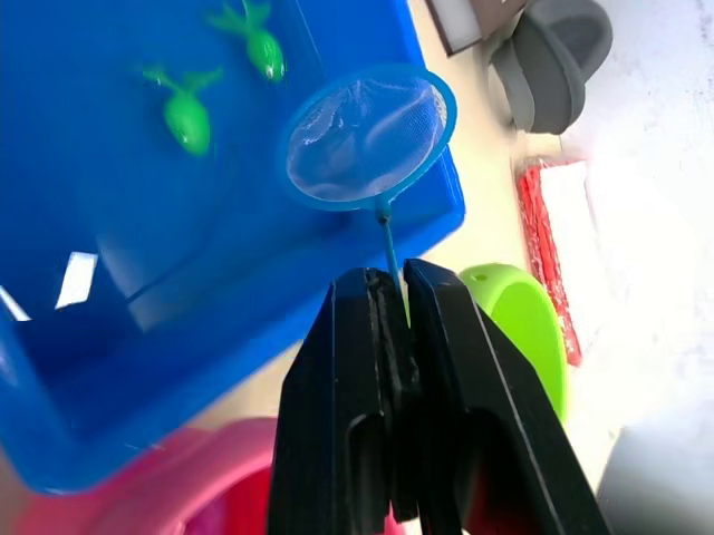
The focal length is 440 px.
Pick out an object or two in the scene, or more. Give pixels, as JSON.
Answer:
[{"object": "net", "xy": [366, 139]}]

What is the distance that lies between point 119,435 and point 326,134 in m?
0.135

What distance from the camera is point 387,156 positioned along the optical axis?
0.575ft

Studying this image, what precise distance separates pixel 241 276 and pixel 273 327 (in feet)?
0.210

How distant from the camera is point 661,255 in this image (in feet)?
2.106

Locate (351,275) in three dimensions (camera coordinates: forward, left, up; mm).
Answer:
(86, 1, -2)

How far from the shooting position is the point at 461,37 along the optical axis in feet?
1.338

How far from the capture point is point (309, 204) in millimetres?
182

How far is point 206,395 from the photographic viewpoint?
12.6 cm

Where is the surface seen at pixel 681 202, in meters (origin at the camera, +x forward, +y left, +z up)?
(0.604, -0.454, 0.087)

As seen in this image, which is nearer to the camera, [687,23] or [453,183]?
[453,183]

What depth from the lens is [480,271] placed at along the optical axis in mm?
239

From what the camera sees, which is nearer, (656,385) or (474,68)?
(474,68)

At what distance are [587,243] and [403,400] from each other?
0.608 m

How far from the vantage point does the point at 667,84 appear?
0.567 meters

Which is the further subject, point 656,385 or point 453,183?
point 656,385

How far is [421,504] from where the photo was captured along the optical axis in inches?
2.44

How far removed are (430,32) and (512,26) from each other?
12.5 cm
